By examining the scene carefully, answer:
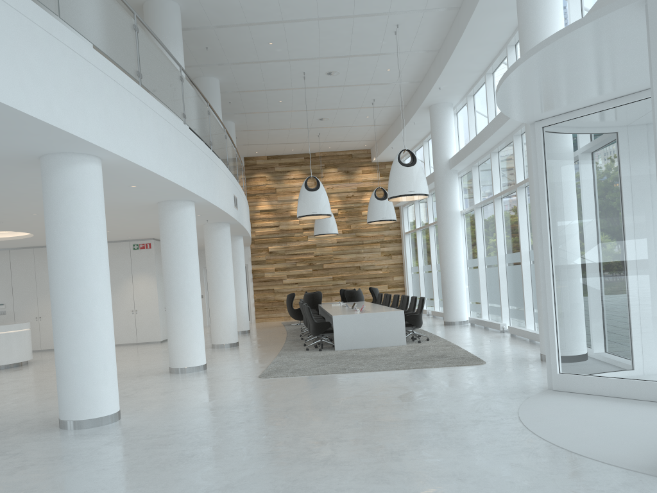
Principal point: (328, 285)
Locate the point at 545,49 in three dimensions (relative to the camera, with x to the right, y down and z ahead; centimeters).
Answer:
(167, -183, 440)

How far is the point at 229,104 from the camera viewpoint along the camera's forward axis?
1624cm

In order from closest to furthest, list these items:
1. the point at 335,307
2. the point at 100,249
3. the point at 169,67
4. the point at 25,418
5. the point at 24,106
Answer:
the point at 24,106, the point at 100,249, the point at 25,418, the point at 169,67, the point at 335,307

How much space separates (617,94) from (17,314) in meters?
16.6

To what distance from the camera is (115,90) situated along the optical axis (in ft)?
22.0

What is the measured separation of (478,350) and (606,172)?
4978 mm

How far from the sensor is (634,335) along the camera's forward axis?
19.4 ft

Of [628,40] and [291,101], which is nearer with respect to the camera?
[628,40]

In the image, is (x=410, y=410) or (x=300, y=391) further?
(x=300, y=391)

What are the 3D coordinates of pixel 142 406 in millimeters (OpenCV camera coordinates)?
(-2421, 1572, 7415)

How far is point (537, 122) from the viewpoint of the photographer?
6.55 m

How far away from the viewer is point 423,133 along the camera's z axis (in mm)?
19003

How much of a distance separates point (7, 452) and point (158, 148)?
4.34 metres

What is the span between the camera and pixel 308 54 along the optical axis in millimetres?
13083

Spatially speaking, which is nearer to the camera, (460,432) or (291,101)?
(460,432)

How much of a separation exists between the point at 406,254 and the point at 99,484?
63.3 feet

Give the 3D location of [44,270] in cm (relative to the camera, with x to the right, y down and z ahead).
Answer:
(-835, -45, 1673)

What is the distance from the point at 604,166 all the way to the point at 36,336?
16.0 metres

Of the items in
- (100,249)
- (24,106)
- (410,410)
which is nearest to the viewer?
(24,106)

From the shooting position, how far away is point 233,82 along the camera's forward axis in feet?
47.7

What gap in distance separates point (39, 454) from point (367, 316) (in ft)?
24.2

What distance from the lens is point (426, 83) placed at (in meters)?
15.0

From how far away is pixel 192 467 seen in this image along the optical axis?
4.72m
